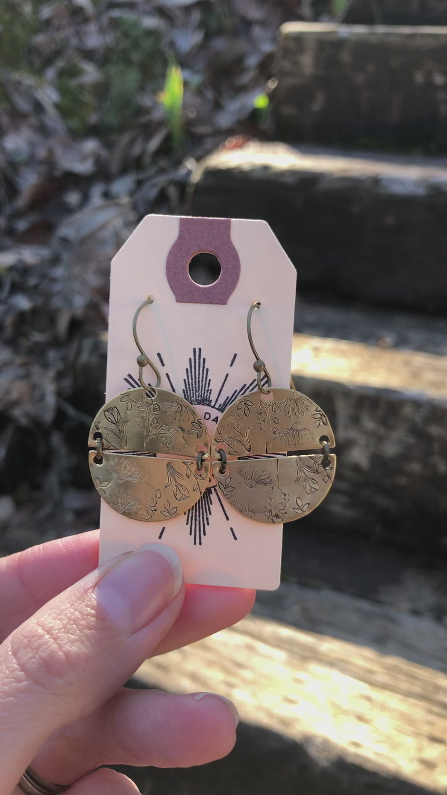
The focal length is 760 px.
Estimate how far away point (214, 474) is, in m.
0.192
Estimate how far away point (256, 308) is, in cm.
19.0
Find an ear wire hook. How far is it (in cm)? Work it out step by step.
Pixel: (258, 361)
Opposite edges: (251, 304), (264, 394)
Span in pixels = sqrt((264 - 251)^2 + (394 - 304)^2) = 91 px
Actual span: about 2.3 cm
Depth = focal length * actual span / span in pixels = 760 * 2.3 / 91 = 19.2 cm
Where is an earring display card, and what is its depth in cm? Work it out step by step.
Pixel: (202, 371)
Opposite edges: (198, 219), (208, 584)
Span in pixels = sqrt((208 - 198)^2 + (584 - 219)^2) = 365 px
Actual span: about 9.2 cm
Depth = focal length * actual span / span in pixels = 760 * 9.2 / 365 = 19.2 cm
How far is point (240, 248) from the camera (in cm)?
18.9
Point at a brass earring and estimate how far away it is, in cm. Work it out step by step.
Pixel: (272, 438)
Opposite edges: (257, 301), (280, 522)
Span in pixels = sqrt((280 - 257)^2 + (522 - 301)^2) = 222 px
Actual span: about 5.6 cm
Depth = focal length * actual span / span in pixels = 760 * 5.6 / 222 = 19.2 cm
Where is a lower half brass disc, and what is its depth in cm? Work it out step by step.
Pixel: (275, 486)
Opposite edges: (219, 490), (332, 480)
Span in pixels = sqrt((332 - 219)^2 + (490 - 480)^2) = 113 px
Actual span: about 2.8 cm
Depth = focal length * actual span / span in pixels = 760 * 2.8 / 113 = 18.8 cm
